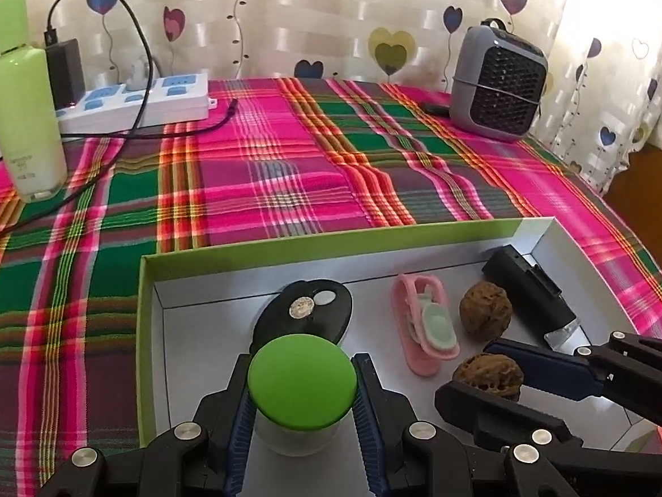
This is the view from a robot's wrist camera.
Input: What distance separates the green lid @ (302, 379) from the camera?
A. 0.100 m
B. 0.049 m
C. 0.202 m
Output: A
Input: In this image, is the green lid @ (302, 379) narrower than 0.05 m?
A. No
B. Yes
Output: B
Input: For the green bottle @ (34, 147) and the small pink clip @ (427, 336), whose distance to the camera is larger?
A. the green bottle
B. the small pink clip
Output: A
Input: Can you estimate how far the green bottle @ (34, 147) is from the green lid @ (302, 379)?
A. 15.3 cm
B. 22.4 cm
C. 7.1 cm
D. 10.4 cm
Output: B
